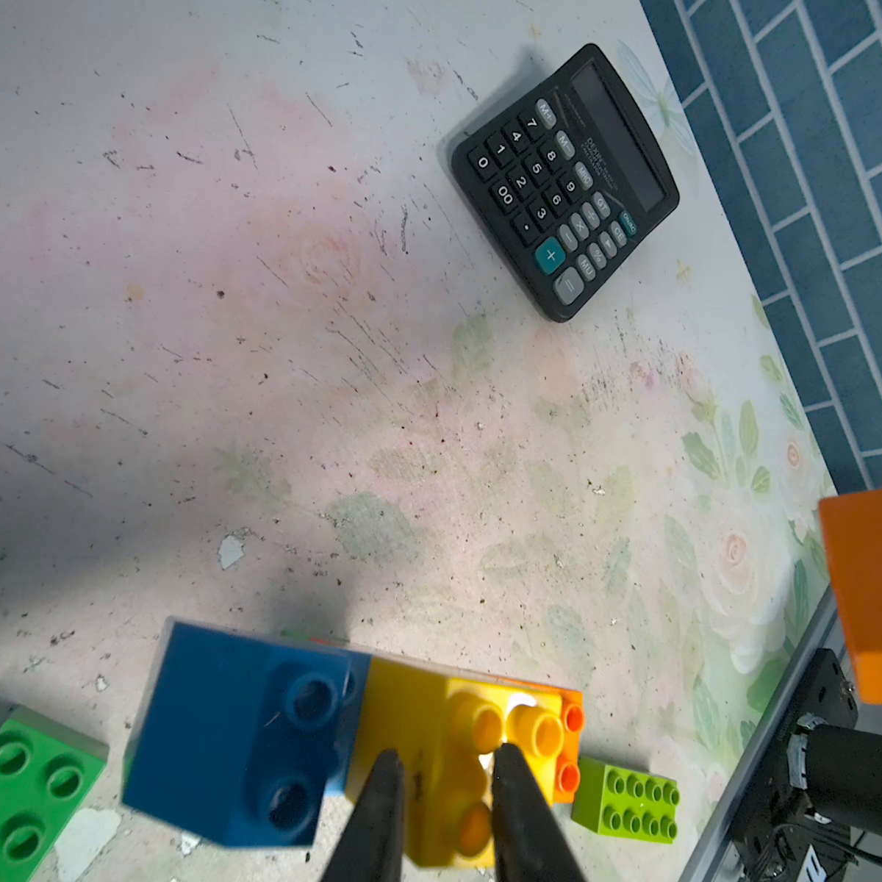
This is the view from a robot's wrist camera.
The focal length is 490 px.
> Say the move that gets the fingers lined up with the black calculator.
76 millimeters to the right, then 105 millimeters up
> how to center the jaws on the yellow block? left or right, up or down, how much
2 millimeters to the left, then 11 millimeters up
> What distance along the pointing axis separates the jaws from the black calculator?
306 millimeters
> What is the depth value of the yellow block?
90 millimeters
